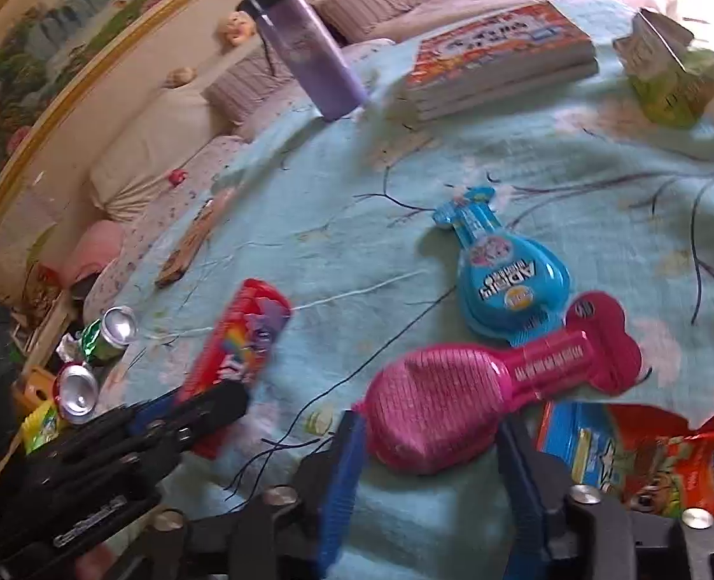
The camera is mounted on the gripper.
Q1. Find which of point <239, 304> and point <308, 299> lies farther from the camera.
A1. point <308, 299>

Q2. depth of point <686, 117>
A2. 14.7 centimeters

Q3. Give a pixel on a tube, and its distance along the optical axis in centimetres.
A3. <245, 340>, 17.8 centimeters

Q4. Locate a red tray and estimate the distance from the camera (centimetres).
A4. red tray not visible

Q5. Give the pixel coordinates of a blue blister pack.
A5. <503, 278>

